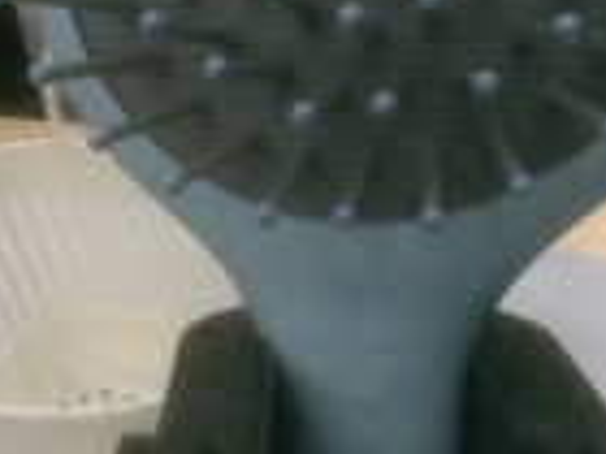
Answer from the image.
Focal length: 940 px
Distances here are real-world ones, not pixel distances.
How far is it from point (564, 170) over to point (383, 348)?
2.3 cm
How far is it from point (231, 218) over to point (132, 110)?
1.4 cm
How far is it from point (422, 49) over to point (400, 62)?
0.2 cm
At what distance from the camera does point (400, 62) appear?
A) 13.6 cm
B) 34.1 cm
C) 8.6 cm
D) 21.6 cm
C
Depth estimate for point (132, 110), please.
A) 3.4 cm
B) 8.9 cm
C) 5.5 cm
B
